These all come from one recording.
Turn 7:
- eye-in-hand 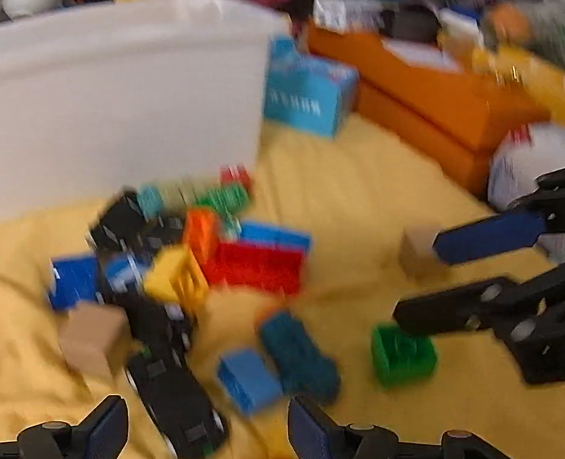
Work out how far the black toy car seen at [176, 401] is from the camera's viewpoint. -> About 19.5 centimeters.
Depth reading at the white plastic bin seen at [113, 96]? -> I'd estimate 29.0 centimeters.
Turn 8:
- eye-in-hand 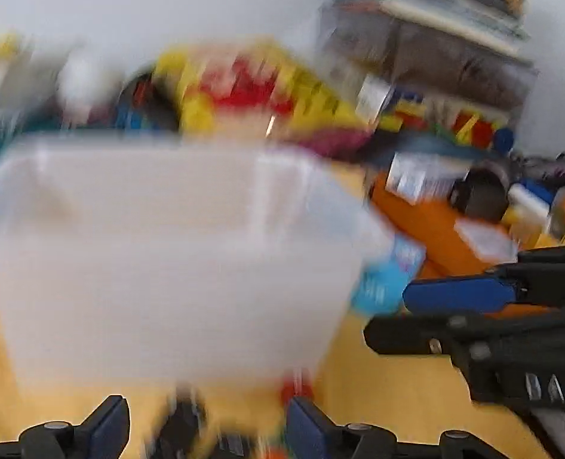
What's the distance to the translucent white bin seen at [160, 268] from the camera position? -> Around 24.4 centimeters.
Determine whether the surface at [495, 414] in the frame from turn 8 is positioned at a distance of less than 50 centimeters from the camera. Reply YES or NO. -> YES.
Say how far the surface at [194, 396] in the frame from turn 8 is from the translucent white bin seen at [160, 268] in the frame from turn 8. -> 11.8 centimeters or so.
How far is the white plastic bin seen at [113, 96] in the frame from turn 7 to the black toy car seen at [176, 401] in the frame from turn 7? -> Approximately 21.2 centimeters.
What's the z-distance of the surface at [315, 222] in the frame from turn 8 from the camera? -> The depth is 38.2 centimeters.
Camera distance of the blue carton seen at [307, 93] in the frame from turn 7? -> Its depth is about 46.7 centimeters.
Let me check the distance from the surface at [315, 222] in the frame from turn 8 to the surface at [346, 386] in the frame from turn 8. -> That's roughly 14.0 centimeters.
